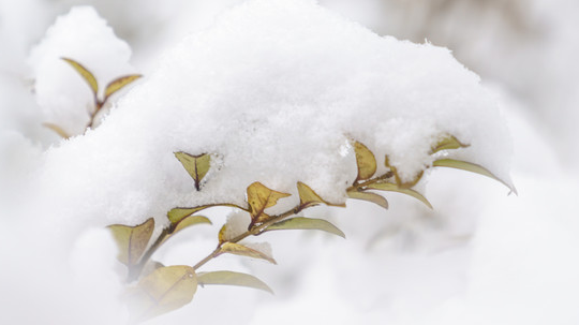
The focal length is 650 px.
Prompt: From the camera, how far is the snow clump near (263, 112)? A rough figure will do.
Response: 20 cm

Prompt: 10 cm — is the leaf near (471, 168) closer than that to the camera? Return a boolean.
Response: False

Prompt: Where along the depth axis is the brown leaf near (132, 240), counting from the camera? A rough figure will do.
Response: 20 cm

